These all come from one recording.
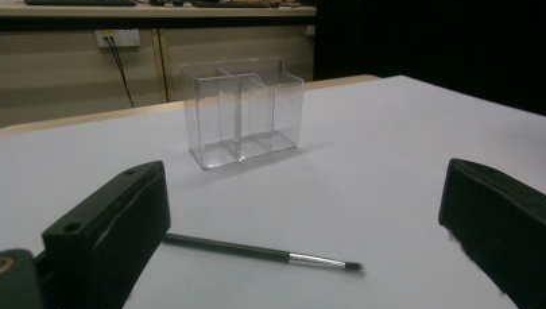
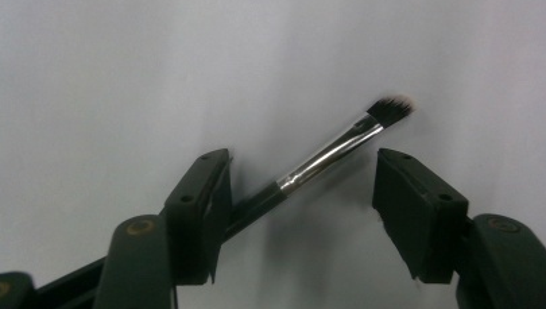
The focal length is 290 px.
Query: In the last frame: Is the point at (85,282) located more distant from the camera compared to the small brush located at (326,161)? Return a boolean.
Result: False
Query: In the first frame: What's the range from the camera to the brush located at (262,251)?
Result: 225 millimeters.
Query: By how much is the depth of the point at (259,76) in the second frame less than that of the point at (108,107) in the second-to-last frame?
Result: 1282 millimeters.
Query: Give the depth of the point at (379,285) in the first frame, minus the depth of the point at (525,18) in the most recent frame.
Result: 99 millimeters.
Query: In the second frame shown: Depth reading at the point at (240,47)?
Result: 104 millimeters.
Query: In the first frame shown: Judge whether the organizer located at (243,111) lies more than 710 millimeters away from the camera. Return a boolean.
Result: False
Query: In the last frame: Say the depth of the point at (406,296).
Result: 114 millimeters.
